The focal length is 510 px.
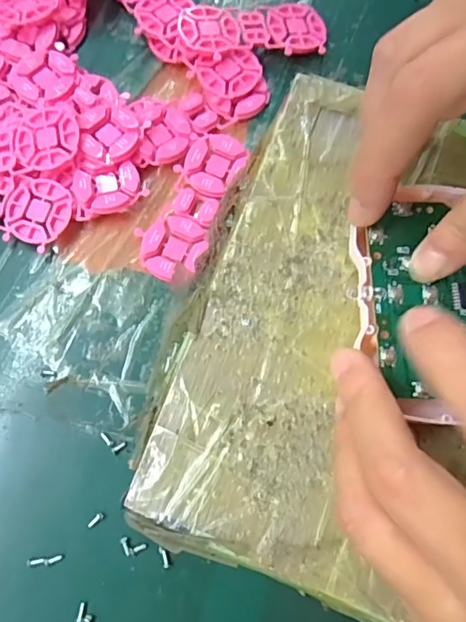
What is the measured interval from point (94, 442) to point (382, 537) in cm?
11.7

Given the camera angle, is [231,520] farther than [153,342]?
No

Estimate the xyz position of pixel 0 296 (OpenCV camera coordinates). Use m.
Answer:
(-0.106, -0.007, 0.222)

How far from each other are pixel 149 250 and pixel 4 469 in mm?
112

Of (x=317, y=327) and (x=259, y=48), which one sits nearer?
(x=317, y=327)

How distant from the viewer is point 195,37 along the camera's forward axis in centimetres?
25.2

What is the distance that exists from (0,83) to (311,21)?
0.162 m

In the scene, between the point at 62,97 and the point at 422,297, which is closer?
the point at 422,297

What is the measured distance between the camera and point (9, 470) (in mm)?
201

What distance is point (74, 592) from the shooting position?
7.41 inches

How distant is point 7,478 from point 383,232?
17.9 centimetres

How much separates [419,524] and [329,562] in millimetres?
53

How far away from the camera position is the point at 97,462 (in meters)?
0.204

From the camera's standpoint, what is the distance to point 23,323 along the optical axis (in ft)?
0.716

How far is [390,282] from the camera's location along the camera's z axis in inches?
7.56

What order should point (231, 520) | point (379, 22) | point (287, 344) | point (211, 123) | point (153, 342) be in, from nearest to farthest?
point (231, 520)
point (287, 344)
point (153, 342)
point (211, 123)
point (379, 22)

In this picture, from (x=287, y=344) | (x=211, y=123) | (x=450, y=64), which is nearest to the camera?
(x=450, y=64)

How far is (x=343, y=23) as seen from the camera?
28.0 cm

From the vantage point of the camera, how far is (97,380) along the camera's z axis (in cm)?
21.3

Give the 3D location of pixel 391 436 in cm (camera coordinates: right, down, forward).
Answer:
(4.4, 3.6, 14.7)

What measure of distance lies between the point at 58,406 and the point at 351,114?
7.15 inches

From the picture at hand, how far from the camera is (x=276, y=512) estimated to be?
0.595 feet

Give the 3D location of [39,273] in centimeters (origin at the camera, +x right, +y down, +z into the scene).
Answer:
(-8.9, -1.7, 22.6)
